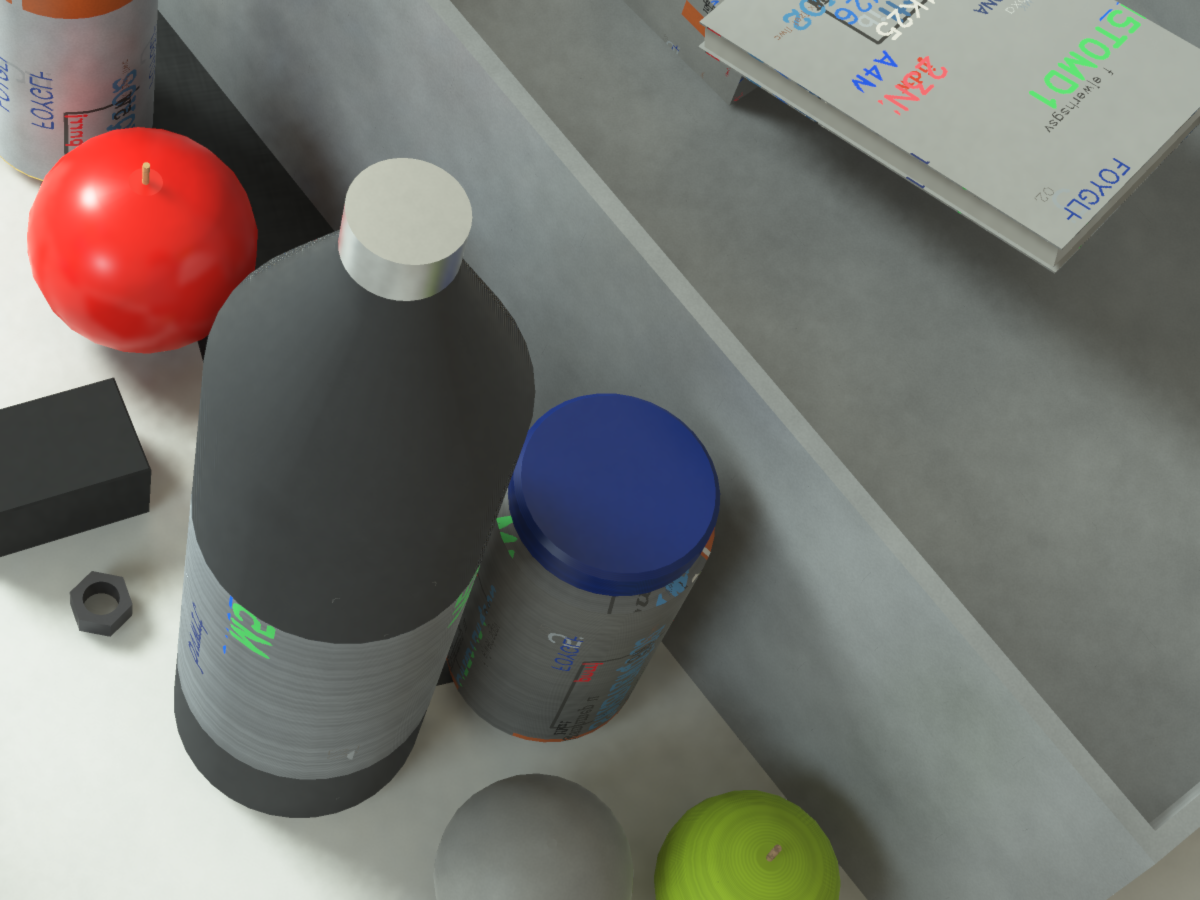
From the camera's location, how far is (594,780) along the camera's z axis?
795 millimetres

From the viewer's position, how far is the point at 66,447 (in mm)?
776

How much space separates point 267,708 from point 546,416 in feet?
0.412

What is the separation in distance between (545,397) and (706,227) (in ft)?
0.488

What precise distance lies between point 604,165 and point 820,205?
0.093 metres

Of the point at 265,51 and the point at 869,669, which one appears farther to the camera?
the point at 265,51

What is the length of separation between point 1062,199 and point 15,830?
0.447 metres

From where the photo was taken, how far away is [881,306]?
3.001 ft

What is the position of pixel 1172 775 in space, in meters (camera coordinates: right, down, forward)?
(0.217, 0.124, 0.839)

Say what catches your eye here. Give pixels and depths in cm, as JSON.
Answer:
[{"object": "nut", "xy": [98, 587], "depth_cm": 78.5}]

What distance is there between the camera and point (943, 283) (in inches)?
36.48

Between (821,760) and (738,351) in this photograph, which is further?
(821,760)

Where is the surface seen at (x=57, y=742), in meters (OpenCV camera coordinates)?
(-0.187, 0.101, 0.761)

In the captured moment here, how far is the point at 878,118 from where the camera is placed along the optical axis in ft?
2.846

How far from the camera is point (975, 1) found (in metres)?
0.902

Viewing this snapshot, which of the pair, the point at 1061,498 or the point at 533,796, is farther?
the point at 1061,498

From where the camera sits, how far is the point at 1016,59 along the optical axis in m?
0.884

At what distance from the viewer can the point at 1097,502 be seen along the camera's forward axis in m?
0.891
